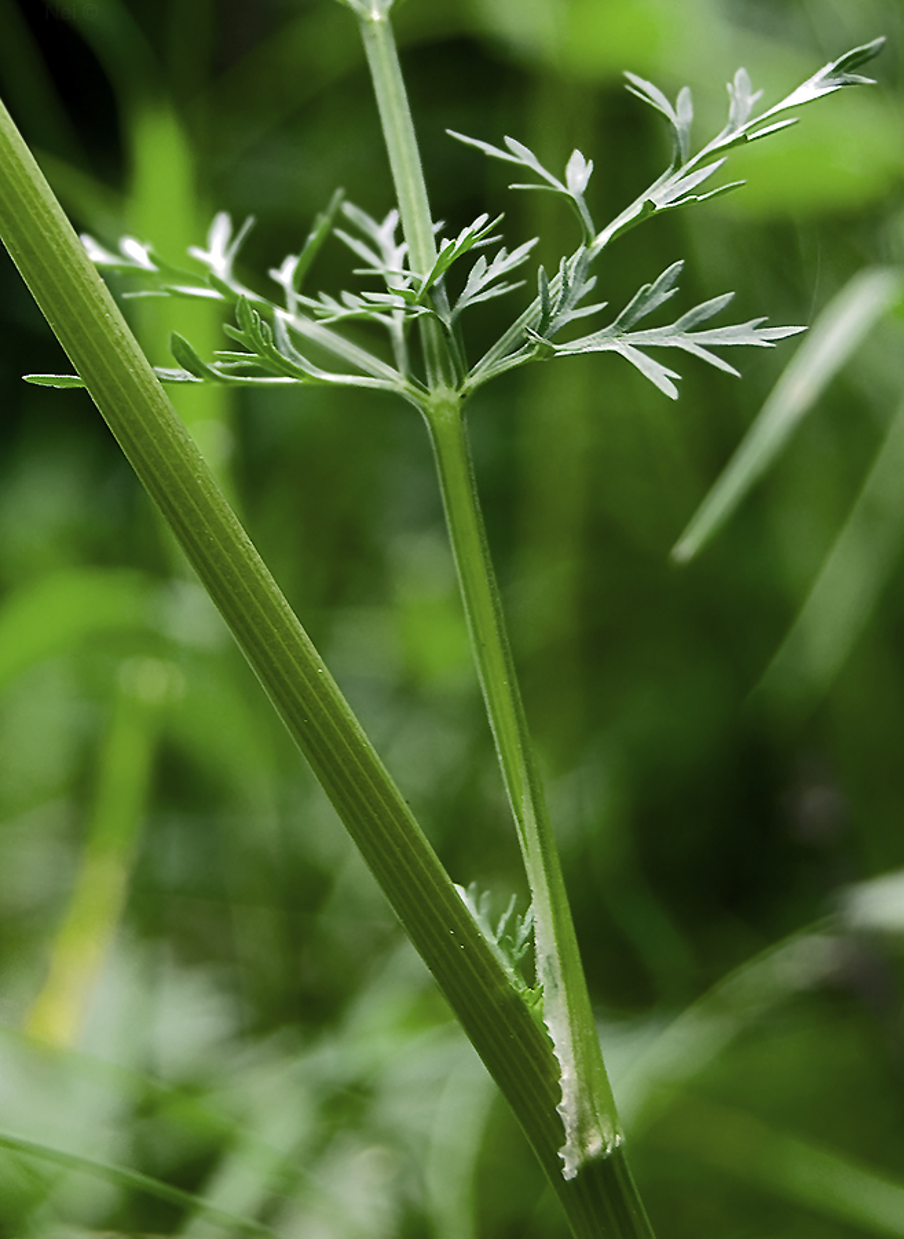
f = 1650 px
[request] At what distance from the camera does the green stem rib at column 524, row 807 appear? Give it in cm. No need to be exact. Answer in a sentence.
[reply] Looking through the camera, the green stem rib at column 524, row 807 is about 15 centimetres away.
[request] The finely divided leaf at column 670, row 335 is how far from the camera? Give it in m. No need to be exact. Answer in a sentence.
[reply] Looking through the camera, the finely divided leaf at column 670, row 335 is about 0.16 metres away.
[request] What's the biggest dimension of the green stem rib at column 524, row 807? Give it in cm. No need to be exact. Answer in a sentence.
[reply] In real life, the green stem rib at column 524, row 807 is about 7 centimetres long.
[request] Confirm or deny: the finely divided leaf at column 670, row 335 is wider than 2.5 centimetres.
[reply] no
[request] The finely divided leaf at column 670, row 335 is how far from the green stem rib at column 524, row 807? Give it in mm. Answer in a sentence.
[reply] distance from the green stem rib at column 524, row 807 to the finely divided leaf at column 670, row 335 is roughly 47 millimetres
